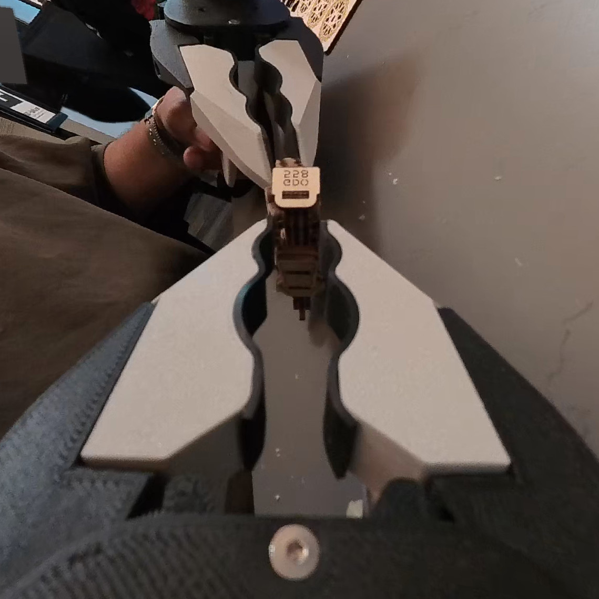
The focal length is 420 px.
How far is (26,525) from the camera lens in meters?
0.059

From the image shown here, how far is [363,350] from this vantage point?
0.084 m

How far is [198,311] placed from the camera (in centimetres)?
9.3

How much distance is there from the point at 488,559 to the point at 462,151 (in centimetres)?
14.7

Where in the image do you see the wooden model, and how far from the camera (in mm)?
[296,246], 156 mm

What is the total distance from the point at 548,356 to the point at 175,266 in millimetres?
285

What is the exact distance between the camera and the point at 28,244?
28.2cm

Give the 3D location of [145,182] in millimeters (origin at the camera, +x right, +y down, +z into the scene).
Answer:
(-146, -113, 391)

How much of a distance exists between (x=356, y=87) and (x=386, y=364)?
21.1 centimetres

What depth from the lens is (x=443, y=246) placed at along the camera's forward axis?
160mm

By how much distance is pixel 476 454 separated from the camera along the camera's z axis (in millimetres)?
67

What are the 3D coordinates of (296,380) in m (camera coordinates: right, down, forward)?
(-0.002, 0.040, 0.223)

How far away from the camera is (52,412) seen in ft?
0.238

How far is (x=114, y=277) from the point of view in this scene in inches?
11.88

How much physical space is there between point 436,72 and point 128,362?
18.2 centimetres
